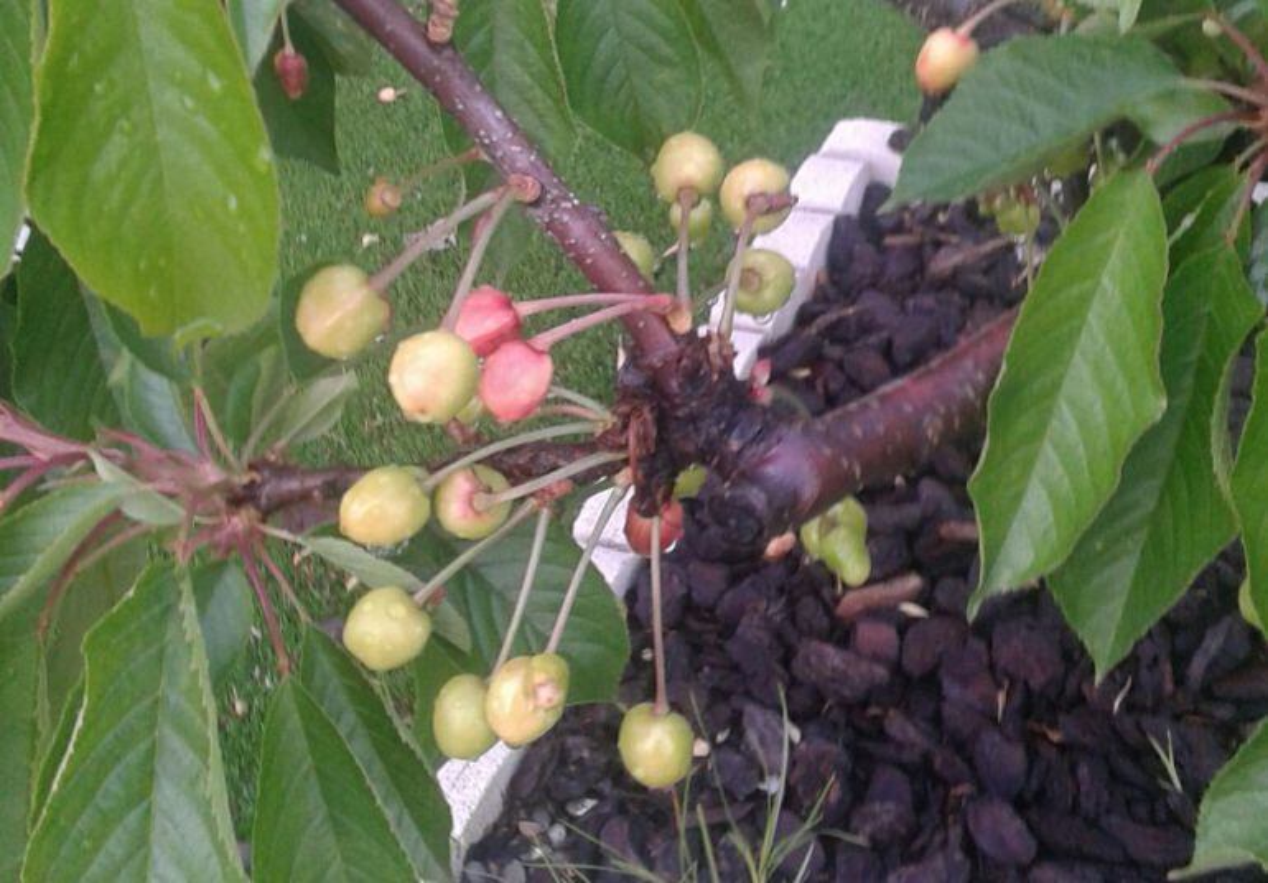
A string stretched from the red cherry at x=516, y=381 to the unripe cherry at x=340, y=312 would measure 36 millimeters.
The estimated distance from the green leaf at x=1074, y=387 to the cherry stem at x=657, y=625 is 82 millimeters.
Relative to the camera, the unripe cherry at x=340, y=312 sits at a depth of 317 millimeters.
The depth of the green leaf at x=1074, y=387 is 317 millimeters.
